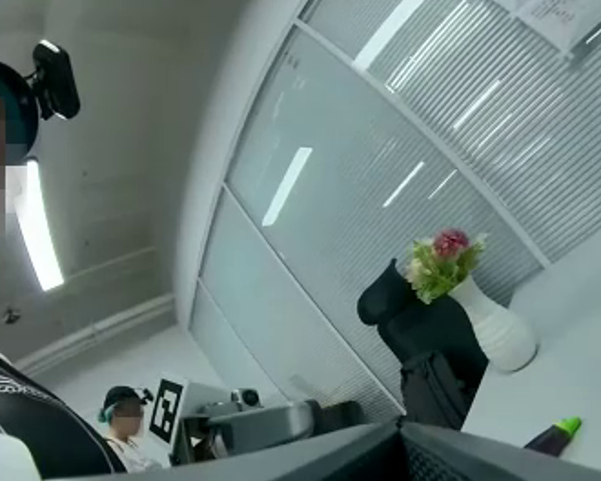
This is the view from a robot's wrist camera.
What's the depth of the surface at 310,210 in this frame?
1.57 m

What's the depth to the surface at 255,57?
1.70 m

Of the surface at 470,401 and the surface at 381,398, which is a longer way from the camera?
the surface at 381,398

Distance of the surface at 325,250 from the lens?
1.55 m

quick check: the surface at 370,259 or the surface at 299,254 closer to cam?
the surface at 370,259

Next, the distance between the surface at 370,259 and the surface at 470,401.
0.81 m

